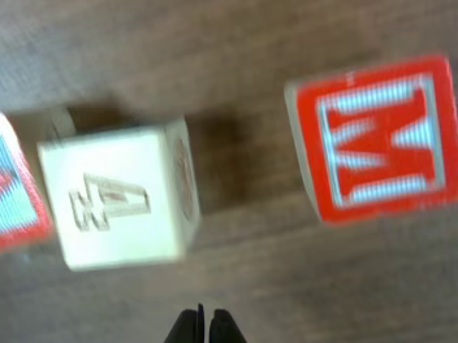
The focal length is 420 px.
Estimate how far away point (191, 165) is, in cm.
12.0
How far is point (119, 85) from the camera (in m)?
0.118
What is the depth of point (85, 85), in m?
0.120
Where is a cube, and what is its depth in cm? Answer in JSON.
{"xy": [119, 173], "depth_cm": 9.3}
